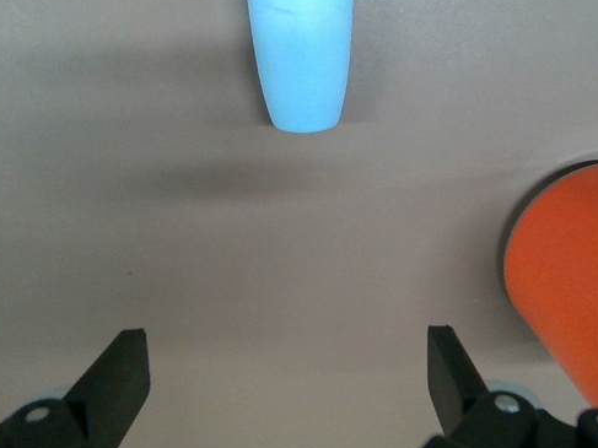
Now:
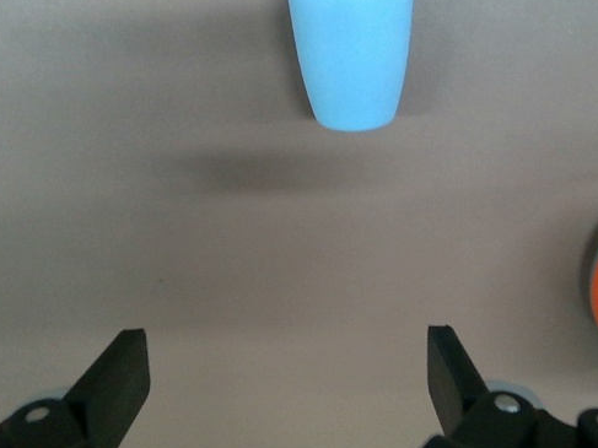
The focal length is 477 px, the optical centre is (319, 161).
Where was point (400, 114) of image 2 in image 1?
[343, 122]
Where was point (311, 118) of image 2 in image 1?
[269, 124]
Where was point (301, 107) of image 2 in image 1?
[261, 115]
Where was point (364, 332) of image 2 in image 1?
[315, 316]
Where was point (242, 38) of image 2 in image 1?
[210, 56]
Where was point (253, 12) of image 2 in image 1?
[219, 34]
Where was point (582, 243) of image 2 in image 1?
[497, 232]
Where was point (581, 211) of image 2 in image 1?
[495, 204]
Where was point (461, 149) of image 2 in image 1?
[395, 151]
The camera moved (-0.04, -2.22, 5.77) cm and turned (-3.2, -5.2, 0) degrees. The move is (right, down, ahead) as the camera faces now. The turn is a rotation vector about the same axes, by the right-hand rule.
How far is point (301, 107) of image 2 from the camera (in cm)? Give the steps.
Same point in image 1: (261, 115)
Lens distortion: small
Without the rotation = (261, 115) rotated by (3.2, 5.2, 0) degrees = (304, 88)
Shift in y = 88 - 107 = -19 px
Pixels from centre = 88 - 161 = -73 px
Depth = (focal length · move down - pixels from centre · move ahead) / shift = (477 · (-2.22) - (-73) · 5.77) / (-19) = (-1058.94 - (-421.21)) / (-19) = -637.73 / (-19) = 33.6 cm
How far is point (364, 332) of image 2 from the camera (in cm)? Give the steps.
Same point in image 1: (315, 316)
Lens distortion: small
Without the rotation = (315, 316) rotated by (3.2, 5.2, 0) degrees = (358, 287)
Shift in y = 287 - 332 = -45 px
Pixels from centre = 287 - 161 = 126 px
Depth = (focal length · move down - pixels from centre · move ahead) / shift = (477 · (-2.22) - 126 · 5.77) / (-45) = (-1058.94 - 727.02) / (-45) = -1785.96 / (-45) = 39.7 cm
